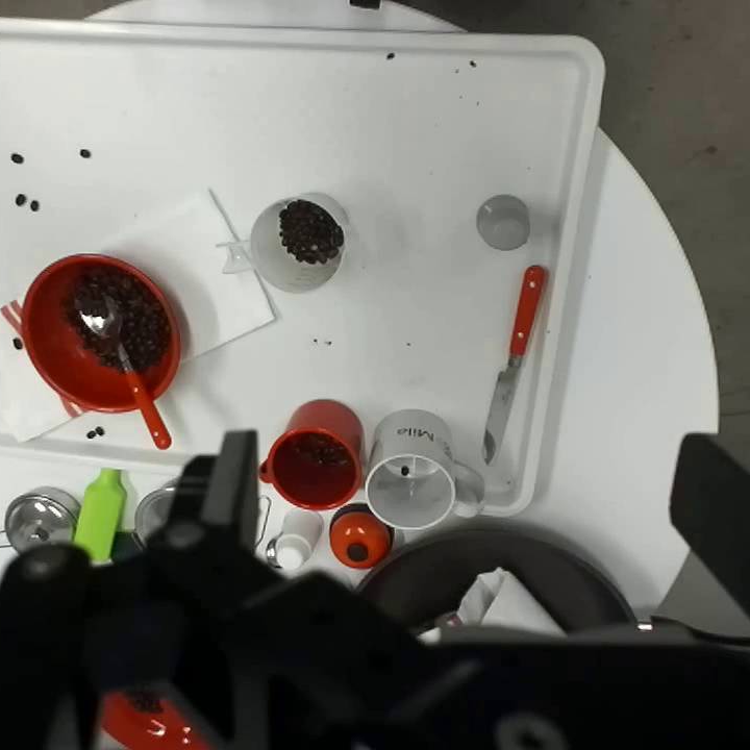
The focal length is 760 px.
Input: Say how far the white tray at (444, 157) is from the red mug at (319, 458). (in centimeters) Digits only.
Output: 32
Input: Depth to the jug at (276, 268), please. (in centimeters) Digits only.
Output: 74
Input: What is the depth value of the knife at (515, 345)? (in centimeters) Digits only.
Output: 73
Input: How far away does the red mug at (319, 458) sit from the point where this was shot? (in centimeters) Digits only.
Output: 79
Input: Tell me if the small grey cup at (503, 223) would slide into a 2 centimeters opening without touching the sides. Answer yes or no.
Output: No
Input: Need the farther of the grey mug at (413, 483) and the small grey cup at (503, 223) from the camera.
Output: grey mug
